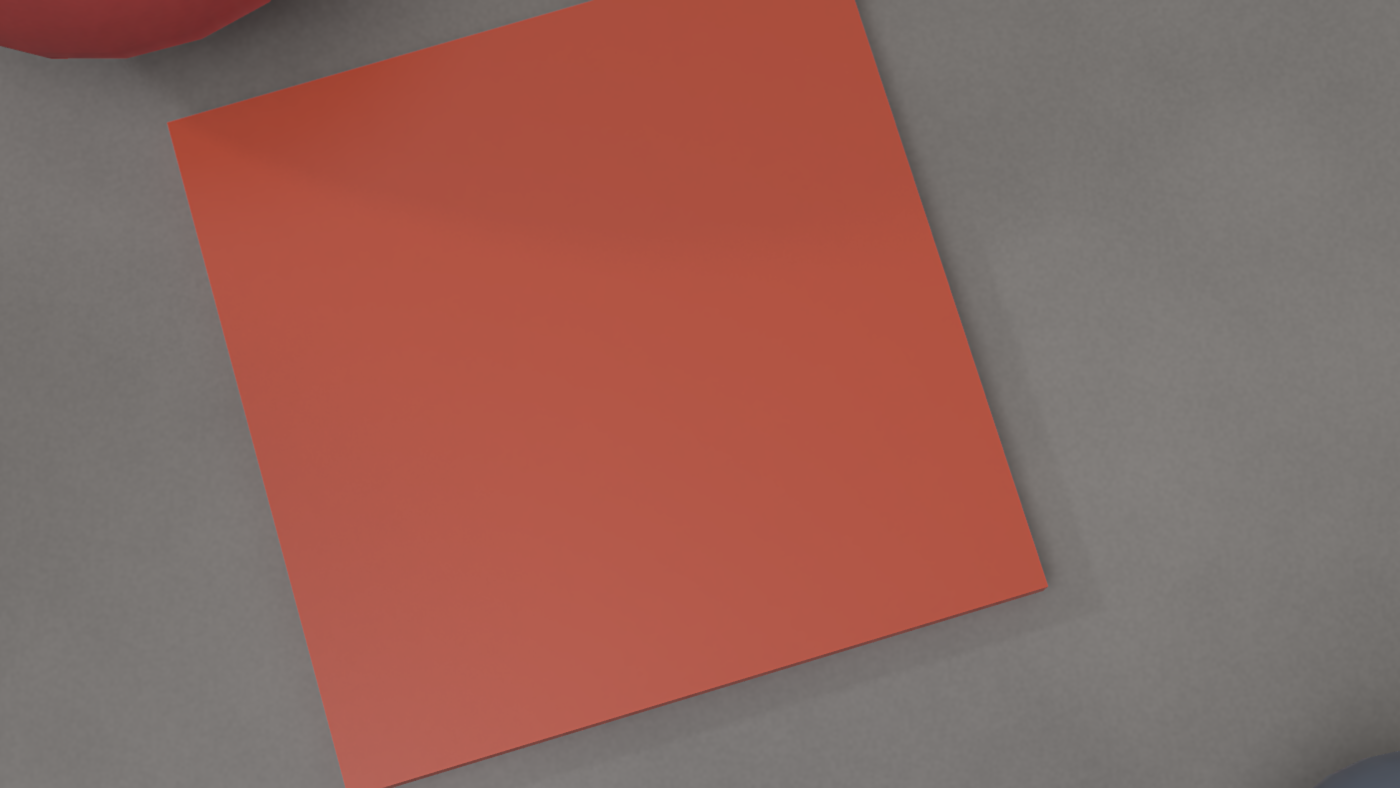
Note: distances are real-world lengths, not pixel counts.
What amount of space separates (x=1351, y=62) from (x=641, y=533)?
4.27 inches

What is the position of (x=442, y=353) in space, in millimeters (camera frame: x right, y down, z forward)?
(-32, -5, 299)

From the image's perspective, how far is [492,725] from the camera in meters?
0.29

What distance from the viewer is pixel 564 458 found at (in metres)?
0.30

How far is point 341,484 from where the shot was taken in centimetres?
29.6

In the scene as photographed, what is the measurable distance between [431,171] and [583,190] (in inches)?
0.75

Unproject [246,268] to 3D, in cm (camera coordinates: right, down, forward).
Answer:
(-5.6, -1.5, 30.1)

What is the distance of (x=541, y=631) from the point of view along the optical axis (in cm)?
29.2

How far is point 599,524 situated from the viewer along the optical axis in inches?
11.60

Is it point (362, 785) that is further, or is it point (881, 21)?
point (881, 21)

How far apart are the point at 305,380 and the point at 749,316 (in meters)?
0.06

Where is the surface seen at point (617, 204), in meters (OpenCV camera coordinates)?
(-0.010, -0.023, 0.302)

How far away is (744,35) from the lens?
1.006 feet

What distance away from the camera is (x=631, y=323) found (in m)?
0.30

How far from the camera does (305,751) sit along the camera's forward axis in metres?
0.29

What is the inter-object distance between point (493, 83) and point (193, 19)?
0.138 feet

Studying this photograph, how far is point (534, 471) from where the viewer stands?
11.65 inches
